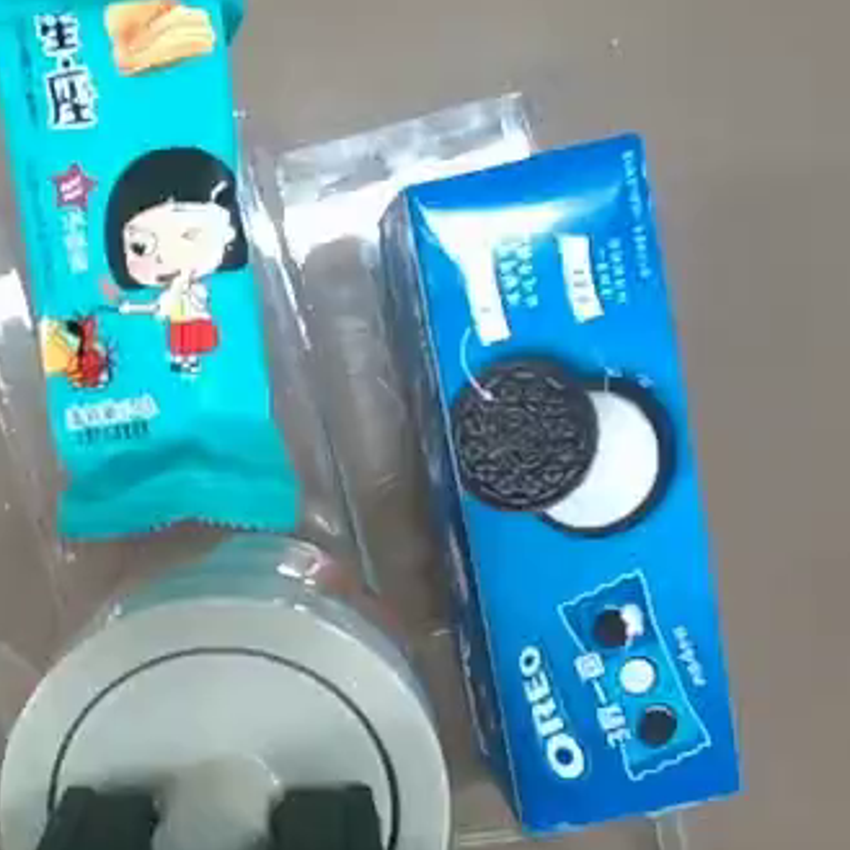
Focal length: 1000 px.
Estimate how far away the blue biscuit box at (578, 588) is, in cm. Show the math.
Physical size ≈ 17.3 cm
Endpoints: (506, 166), (618, 818)
Size in pixels = √((618 − 506)² + (818 − 166)²) = 662 px
Distance from the camera = focal length × physical size ÷ size in pixels = 1000 × 17.3 ÷ 662 = 26.1 cm
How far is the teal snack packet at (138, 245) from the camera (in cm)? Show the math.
Physical size ≈ 4.4 cm
Endpoints: (29, 258), (244, 233)
Size in pixels = √((244 − 29)² + (258 − 233)²) = 216 px
Distance from the camera = focal length × physical size ÷ size in pixels = 1000 × 4.4 ÷ 216 = 20.4 cm
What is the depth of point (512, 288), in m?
0.25
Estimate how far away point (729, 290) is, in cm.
33.3
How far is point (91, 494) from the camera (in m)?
0.22
